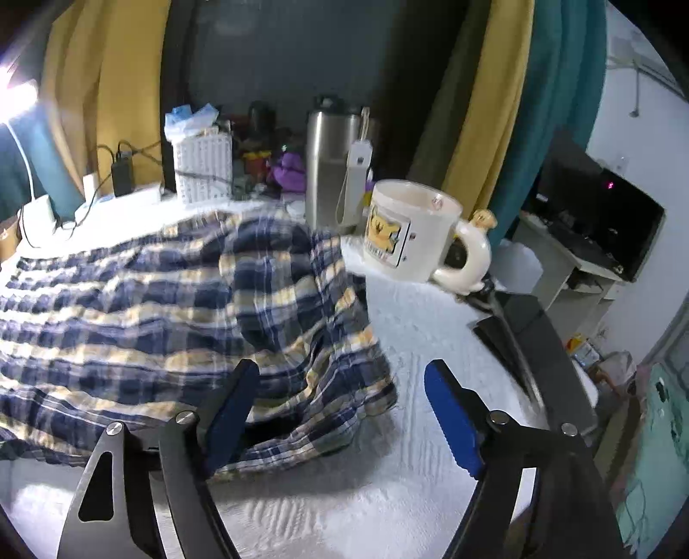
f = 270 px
Q1. Depth estimate for the spot at column 358, row 330, please. Answer in cm. Roughly is fine. Leave out the unit.
A1. 14

Q2. Depth estimate for the spot at column 537, row 166, please. Answer in cm. Roughly is fine. Leave out the unit.
A2. 54

Q3. Depth estimate for the spot at column 257, row 474, please. Answer in cm. Roughly is fine. Leave out the unit.
A3. 11

Q4. Depth estimate for the spot at column 473, row 156, please. Answer in cm. Roughly is fine. Leave out the unit.
A4. 46

